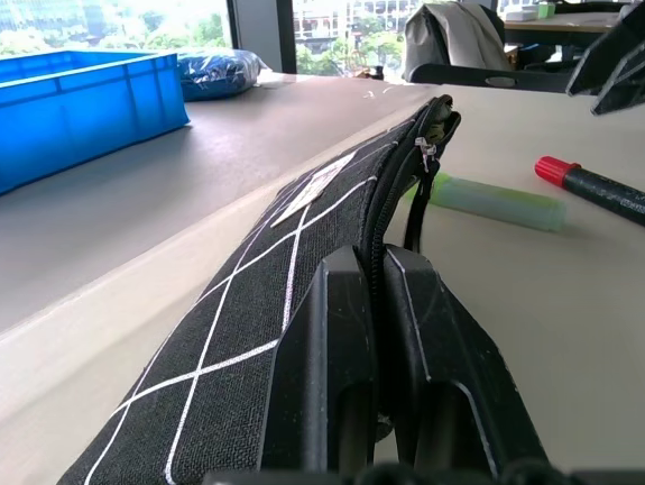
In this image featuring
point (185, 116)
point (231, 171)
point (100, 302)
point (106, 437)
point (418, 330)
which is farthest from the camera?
point (185, 116)

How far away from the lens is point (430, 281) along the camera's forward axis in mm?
76

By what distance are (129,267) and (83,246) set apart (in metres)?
0.052

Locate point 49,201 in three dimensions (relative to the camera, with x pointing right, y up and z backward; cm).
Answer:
(-22.0, 3.3, -36.1)

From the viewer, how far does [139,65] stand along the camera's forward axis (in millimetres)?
471

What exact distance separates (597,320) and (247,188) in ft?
0.824

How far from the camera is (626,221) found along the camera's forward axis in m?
0.275

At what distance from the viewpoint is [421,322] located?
67mm

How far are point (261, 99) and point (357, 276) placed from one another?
60.8cm

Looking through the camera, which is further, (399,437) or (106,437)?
(106,437)

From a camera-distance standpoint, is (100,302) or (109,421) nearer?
(109,421)

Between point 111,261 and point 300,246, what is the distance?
164 mm

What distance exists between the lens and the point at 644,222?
0.264m

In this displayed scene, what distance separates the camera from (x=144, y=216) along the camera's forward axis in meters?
0.313

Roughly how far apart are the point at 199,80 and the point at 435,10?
741 millimetres

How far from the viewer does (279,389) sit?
0.063 meters

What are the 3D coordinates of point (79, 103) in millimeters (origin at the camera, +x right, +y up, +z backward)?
(-232, 133, -426)

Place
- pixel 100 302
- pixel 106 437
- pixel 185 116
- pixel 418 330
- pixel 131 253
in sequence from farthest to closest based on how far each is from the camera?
pixel 185 116 → pixel 131 253 → pixel 100 302 → pixel 106 437 → pixel 418 330

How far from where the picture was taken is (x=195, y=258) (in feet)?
0.844

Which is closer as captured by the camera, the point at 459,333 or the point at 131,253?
the point at 459,333

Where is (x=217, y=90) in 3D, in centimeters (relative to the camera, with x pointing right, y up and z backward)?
(-15.0, 21.8, -63.7)

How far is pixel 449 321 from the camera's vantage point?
68 mm

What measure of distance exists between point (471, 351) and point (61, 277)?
247 millimetres
